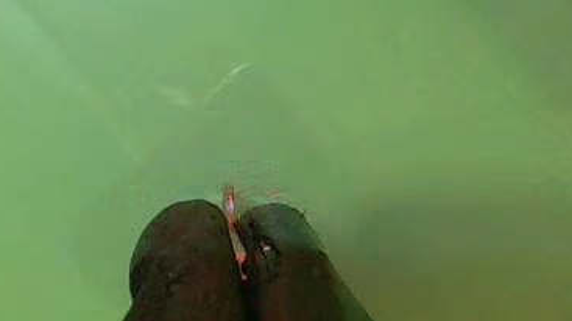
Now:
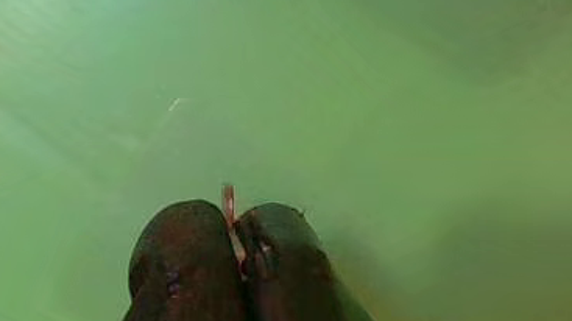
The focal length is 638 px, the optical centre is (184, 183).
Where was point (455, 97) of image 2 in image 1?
[543, 127]
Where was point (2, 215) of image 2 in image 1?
[22, 149]
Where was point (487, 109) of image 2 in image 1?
out of view
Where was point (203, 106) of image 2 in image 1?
[271, 78]
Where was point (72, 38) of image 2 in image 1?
out of view
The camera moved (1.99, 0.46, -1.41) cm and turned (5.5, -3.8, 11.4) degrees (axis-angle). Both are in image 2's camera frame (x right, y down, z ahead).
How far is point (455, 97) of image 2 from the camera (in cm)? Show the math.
Match in image 1: (543, 127)
Lens distortion: small
Corrected for the turn = (543, 127) rotated by (-5.5, 3.8, -11.4) degrees = (584, 111)
Parallax in x = 584 - 455 = 129 px
Pixels from centre = 584 - 184 = 400 px
Depth = (focal length · move right - pixels from centre · move ahead) / parallax = (638 · 1.99 - 400 · (-1.41)) / 129 = (1269.62 - (-564)) / 129 = 1833.62 / 129 = 14.2 cm
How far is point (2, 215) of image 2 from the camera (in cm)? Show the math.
Match in image 1: (22, 149)
Lens distortion: small
Corrected for the turn = (22, 149) rotated by (-5.5, 3.8, -11.4) degrees = (68, 238)
Parallax in x = 68 - 2 = 66 px
Pixels from centre = 68 - 184 = -116 px
Depth = (focal length · move right - pixels from centre · move ahead) / parallax = (638 · 1.99 - (-116) · (-1.41)) / 66 = (1269.62 - 163.56) / 66 = 1106.06 / 66 = 16.8 cm
